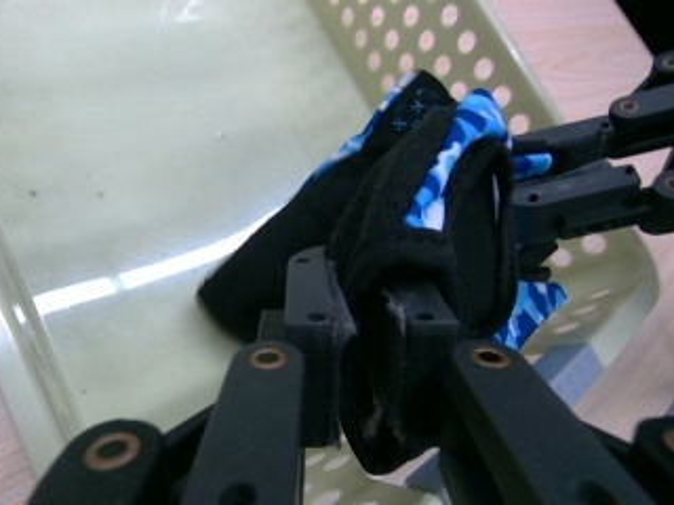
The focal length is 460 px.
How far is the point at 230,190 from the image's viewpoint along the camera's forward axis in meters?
0.202

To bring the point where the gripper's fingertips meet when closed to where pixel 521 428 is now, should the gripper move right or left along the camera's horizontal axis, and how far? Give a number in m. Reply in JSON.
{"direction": "right", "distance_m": 0.017}

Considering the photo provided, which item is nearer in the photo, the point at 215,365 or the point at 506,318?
the point at 506,318

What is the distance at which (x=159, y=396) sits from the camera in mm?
158

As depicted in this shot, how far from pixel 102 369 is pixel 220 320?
4.4 centimetres

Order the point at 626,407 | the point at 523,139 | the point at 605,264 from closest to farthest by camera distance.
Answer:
the point at 523,139 < the point at 605,264 < the point at 626,407

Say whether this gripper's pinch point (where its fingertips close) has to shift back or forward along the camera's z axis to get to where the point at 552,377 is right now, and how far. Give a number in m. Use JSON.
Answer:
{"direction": "forward", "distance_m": 0.020}

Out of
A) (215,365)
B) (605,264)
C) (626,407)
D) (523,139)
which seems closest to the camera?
(523,139)

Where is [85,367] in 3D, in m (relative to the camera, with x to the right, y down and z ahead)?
(-0.085, 0.039, 0.150)

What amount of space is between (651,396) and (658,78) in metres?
0.225

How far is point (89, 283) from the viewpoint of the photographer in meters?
0.160

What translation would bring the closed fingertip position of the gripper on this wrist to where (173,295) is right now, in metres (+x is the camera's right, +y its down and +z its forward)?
(-0.067, 0.009, 0.060)

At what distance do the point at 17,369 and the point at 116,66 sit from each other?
6.33 inches

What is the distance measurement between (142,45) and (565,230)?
0.639 ft

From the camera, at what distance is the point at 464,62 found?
214 mm

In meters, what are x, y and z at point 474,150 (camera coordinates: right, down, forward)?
(0.031, -0.023, 0.104)

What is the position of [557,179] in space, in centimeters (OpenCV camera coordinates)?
(6.6, -2.2, 14.1)

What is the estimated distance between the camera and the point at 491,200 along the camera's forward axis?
11.4 cm

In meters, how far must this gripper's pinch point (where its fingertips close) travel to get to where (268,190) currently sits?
0.111

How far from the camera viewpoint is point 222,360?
0.571 feet

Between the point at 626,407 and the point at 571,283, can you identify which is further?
the point at 626,407

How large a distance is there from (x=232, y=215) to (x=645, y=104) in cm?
15.5

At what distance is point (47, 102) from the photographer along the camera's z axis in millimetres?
176

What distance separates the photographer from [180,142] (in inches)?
7.83

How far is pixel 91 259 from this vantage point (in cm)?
16.3

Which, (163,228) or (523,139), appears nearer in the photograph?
(523,139)

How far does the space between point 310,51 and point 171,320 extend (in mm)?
174
